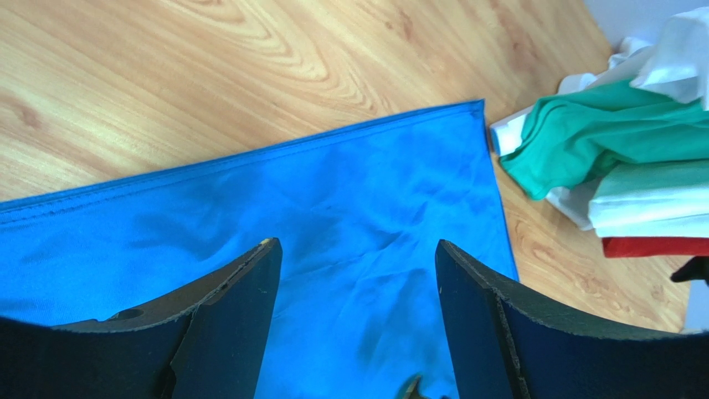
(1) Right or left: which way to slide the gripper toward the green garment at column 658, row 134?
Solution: Right
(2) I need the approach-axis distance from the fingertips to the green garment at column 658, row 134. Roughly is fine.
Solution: 19 cm
